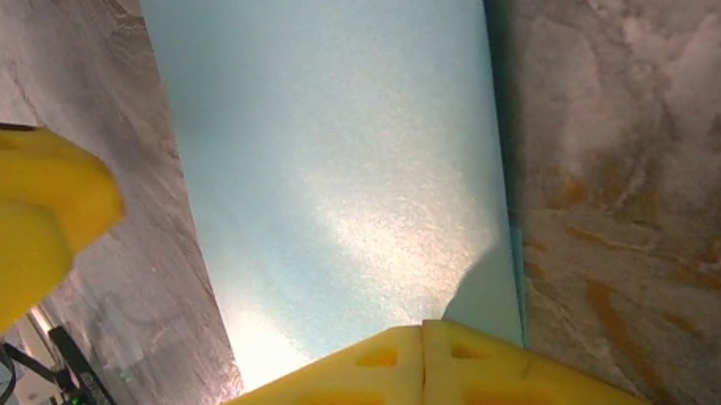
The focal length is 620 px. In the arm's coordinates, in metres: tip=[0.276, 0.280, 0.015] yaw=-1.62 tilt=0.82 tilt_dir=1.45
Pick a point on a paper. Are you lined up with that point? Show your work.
Paper: pixel (309, 24)
Spot straight below the gripper: (433, 348)
Gap right in the image ≈ -0.022 m
Gap up in the image ≈ 0.048 m
Image right, in the arm's axes = (cos(yaw), sin(yaw)) = (cos(-1.62), sin(-1.62)) = (-0.049, -0.999)
Image up, in the arm's axes = (-sin(yaw), cos(yaw)) = (0.999, -0.049)
Move = gap right · image right + gap up · image up = -0.022 · (-0.049, -0.999) + 0.048 · (0.999, -0.049) = (0.049, 0.020) m
Goal = tip + move = (0.276, 0.280) + (0.049, 0.020) = (0.325, 0.300) m
Length of the move = √(0.049² + 0.020²) = 0.053 m
Lined up (within 0.02 m)? 0.053 ≥ 0.02, so no
